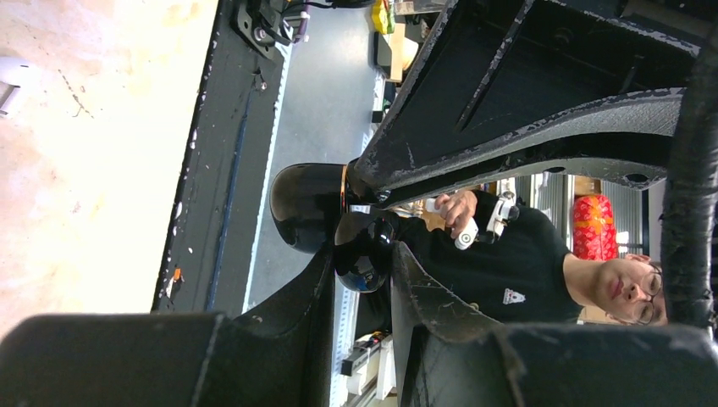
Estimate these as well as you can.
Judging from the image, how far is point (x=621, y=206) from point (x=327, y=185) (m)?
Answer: approx 4.157 m
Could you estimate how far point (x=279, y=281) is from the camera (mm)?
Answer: 483 mm, roughly.
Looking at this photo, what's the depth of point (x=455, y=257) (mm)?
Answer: About 1060 mm from the camera.
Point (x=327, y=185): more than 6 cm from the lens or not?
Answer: Yes.
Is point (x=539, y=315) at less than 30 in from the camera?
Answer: No.
